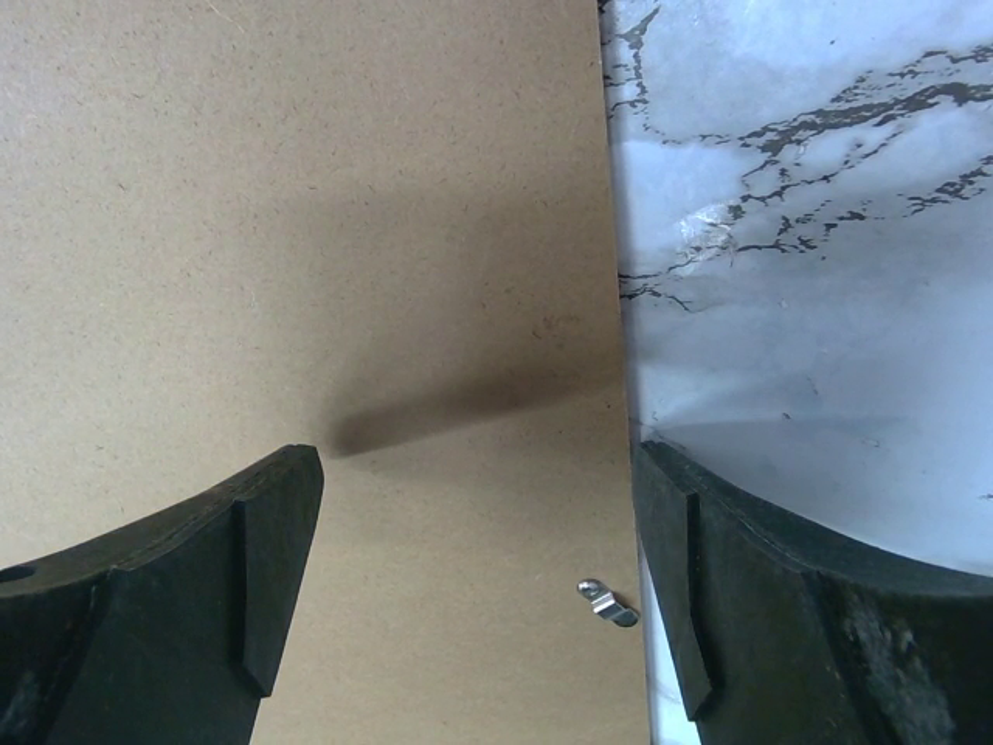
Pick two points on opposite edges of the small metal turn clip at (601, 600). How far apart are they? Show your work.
Physical span ≈ 2.2 cm
Edges: (579, 582), (632, 626)
Span in the image = sqrt((632 - 579)^2 + (626 - 582)^2) = 69 px
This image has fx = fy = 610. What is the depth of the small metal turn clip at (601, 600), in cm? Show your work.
Depth = focal length * physical span / span in the image = 610 * 2.2 / 69 = 19.4 cm
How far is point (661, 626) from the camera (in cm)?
18.1
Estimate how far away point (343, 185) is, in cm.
13.1
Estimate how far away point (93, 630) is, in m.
0.07
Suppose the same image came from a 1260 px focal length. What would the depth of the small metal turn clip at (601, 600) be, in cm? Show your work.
Depth = focal length * physical span / span in the image = 1260 * 2.2 / 69 = 40.2 cm
